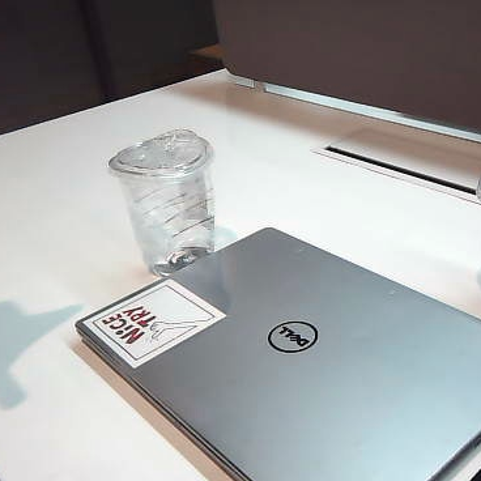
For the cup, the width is eighty-two millimetres.
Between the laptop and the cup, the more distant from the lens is the cup.
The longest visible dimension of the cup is one hundred twenty-three millimetres.
